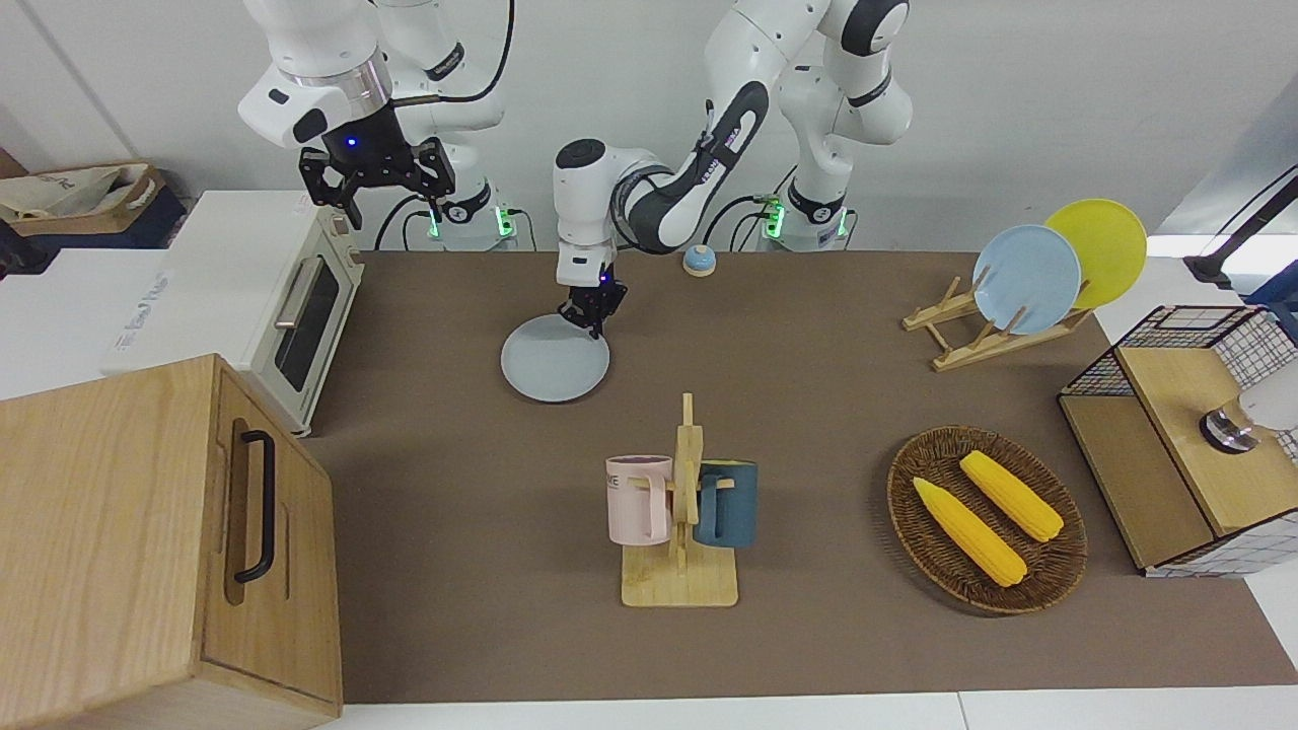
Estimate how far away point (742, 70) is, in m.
0.81
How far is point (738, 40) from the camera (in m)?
0.81
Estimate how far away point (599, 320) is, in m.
1.08
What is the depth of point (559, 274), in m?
0.92
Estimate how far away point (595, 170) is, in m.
0.84
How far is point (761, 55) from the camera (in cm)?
80.8
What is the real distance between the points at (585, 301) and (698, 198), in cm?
27.9
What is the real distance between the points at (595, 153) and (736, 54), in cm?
22.3
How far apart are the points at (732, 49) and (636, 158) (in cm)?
19.0
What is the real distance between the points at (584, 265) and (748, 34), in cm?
37.7
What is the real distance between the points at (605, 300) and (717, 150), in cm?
32.9
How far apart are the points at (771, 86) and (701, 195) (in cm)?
17.2
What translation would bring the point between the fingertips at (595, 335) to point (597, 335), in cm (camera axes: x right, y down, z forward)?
0.5, 0.1, -1.3
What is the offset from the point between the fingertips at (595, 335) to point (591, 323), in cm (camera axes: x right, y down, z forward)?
-0.3, -1.7, -4.5
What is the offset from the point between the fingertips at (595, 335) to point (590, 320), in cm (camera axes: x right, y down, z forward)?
-0.4, -2.2, -5.1
